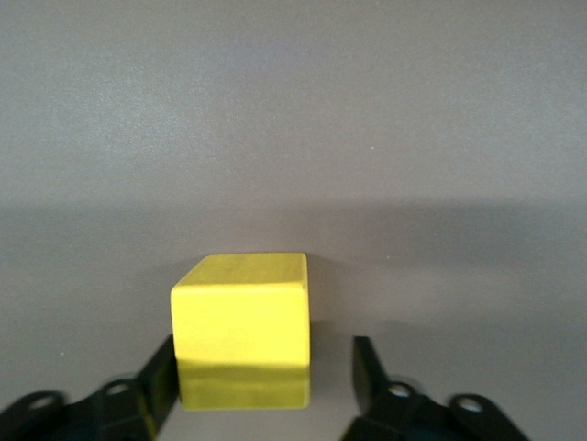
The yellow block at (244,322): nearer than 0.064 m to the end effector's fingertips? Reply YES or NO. YES
